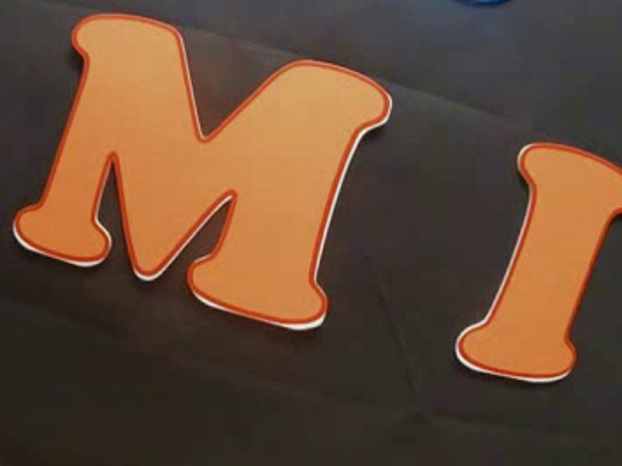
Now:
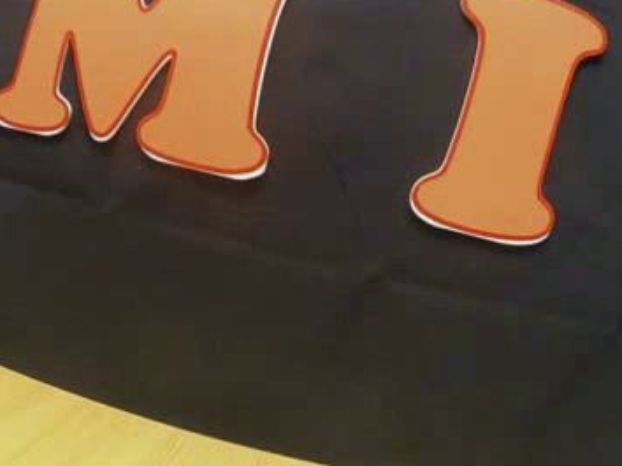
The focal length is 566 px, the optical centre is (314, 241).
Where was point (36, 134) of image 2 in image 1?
[67, 263]
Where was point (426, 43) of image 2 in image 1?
[480, 197]
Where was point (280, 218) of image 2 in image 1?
[327, 361]
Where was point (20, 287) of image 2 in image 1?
[36, 410]
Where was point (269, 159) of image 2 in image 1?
[327, 311]
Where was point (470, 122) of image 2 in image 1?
[515, 277]
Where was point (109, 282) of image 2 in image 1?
[142, 413]
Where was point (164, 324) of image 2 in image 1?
[199, 454]
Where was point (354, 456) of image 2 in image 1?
out of view
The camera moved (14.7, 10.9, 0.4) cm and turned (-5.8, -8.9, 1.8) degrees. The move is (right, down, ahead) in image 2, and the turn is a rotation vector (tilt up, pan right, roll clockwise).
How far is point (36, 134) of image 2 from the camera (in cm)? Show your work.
Match in image 1: (67, 263)
Lens distortion: too large to triangulate
Depth by eye ≈ 60.0 cm
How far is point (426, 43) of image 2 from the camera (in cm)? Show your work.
Match in image 1: (480, 197)
Lens distortion: too large to triangulate
Depth by eye ≈ 52.9 cm
